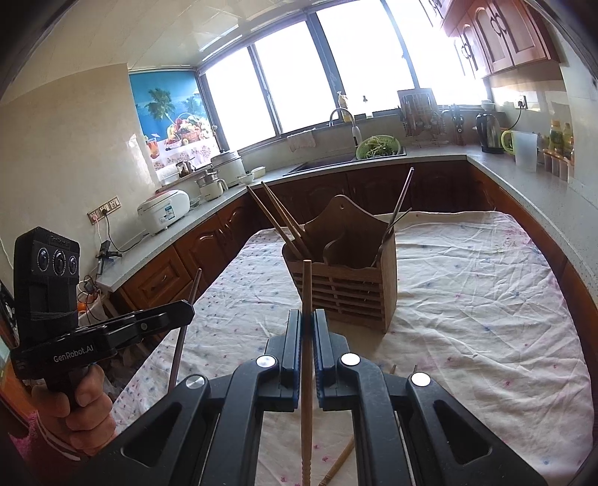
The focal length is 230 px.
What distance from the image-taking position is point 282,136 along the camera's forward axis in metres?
1.971

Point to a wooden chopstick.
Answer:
(307, 292)

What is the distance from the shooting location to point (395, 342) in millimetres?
292

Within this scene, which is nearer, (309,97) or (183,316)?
(183,316)

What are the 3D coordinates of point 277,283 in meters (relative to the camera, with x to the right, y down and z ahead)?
(-0.059, 0.059, 0.505)

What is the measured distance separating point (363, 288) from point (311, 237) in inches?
4.78

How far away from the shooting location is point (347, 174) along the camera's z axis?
4.107 ft

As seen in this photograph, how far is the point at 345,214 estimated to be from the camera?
12.48 inches

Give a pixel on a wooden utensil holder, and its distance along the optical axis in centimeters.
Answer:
(345,283), 30.1 centimeters

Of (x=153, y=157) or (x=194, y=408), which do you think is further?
(x=153, y=157)

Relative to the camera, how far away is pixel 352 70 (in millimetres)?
1416

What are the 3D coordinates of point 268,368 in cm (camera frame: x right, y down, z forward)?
(-1.3, 4.0, 7.6)

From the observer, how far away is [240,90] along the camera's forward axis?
1829 millimetres

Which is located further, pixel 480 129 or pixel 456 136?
pixel 456 136

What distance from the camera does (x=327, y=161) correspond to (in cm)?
162.2

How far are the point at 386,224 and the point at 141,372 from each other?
0.535m

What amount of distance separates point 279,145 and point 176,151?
0.945 m

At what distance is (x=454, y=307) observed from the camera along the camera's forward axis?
0.299 meters

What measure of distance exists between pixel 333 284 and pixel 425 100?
154.0 centimetres
